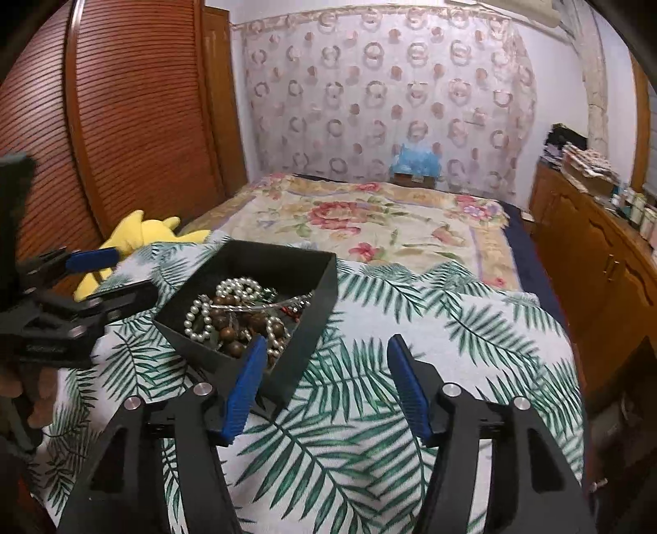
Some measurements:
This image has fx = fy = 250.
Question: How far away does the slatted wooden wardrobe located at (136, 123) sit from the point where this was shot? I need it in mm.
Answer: 646

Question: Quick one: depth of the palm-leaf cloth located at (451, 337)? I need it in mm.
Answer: 215

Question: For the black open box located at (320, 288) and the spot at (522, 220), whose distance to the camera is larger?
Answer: spot at (522, 220)

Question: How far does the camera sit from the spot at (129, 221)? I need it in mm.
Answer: 559

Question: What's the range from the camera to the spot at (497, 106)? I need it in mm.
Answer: 1166

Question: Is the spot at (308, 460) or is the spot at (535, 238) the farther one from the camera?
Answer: spot at (535, 238)

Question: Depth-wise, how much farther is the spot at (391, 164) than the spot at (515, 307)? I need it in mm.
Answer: 1573

